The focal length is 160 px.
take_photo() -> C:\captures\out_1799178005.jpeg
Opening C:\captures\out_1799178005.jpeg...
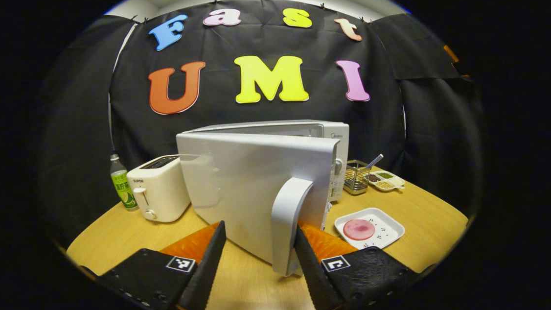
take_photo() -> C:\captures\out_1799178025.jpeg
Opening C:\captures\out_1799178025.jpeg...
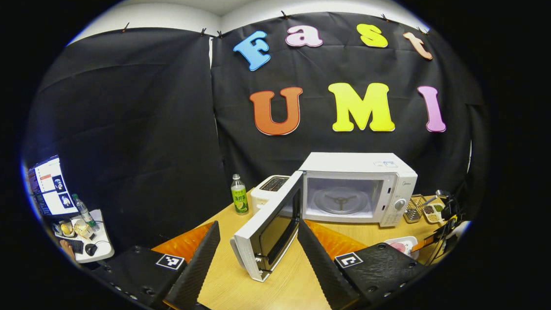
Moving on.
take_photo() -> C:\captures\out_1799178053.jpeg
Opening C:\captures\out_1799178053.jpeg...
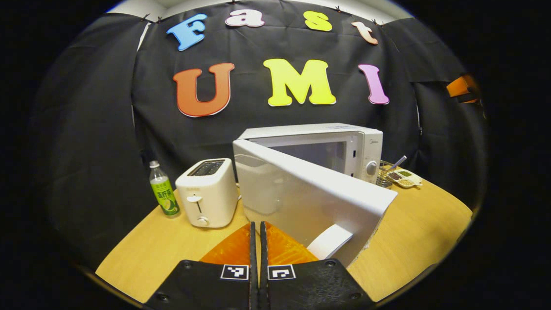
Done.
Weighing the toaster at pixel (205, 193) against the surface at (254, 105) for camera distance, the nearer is the toaster at pixel (205, 193).
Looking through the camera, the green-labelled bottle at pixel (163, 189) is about 34.3 centimetres away.
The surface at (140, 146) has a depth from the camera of 55.0 centimetres.
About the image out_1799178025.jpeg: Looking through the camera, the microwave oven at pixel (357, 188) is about 61.8 centimetres away.
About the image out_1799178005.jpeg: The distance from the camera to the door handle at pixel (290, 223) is 11.2 centimetres.
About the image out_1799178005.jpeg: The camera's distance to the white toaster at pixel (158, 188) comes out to 27.4 centimetres.
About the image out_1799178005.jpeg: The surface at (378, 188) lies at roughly 45.8 centimetres from the camera.
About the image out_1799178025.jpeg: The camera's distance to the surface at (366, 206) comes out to 51.0 centimetres.
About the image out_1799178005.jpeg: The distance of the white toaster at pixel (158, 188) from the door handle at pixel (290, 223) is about 32.2 centimetres.
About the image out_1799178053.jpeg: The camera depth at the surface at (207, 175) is 34.9 centimetres.
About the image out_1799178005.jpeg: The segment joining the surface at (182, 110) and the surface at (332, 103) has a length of 71.7 centimetres.
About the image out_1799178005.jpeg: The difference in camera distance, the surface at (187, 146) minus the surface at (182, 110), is -34.6 centimetres.
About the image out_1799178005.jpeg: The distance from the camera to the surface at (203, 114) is 61.8 centimetres.
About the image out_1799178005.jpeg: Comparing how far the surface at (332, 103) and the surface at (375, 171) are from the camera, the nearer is the surface at (375, 171).
